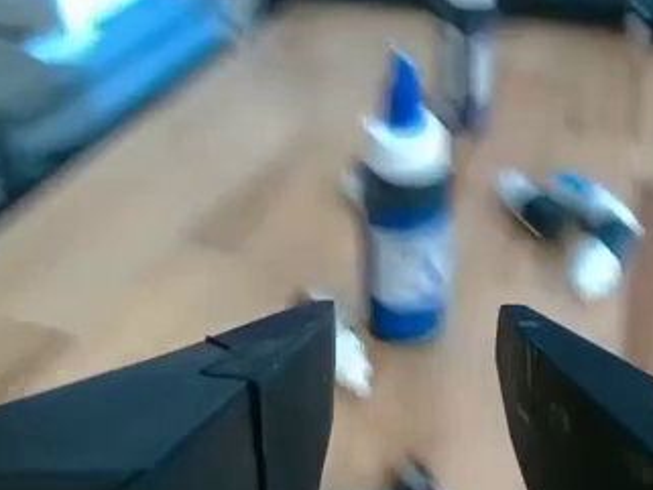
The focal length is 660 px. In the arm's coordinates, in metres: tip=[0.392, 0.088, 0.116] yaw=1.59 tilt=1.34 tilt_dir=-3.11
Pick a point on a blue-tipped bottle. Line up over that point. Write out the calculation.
Blue-tipped bottle: pixel (407, 226)
Going straight down, the gripper lands: below the image
Offset right in the image ≈ 0.002 m
Offset up in the image ≈ 0.114 m
Image right, in the arm's axes = (cos(yaw), sin(yaw)) = (cos(1.59), sin(1.59)) = (-0.019, 1.000)
Image up, in the arm's axes = (-sin(yaw), cos(yaw)) = (-1.000, -0.019)
Move = offset right * image right + offset up * image up = 0.002 * (-0.019, 1.000) + 0.114 * (-1.000, -0.019) = (-0.114, 0.000) m
Target = tip + move = (0.392, 0.088) + (-0.114, 0.000) = (0.278, 0.088) m
Length of the move = sqrt((-0.114)^2 + 0.000^2) = 0.114 m
Lined up before the move (within 0.02 m)? 0.114 >= 0.02, so no
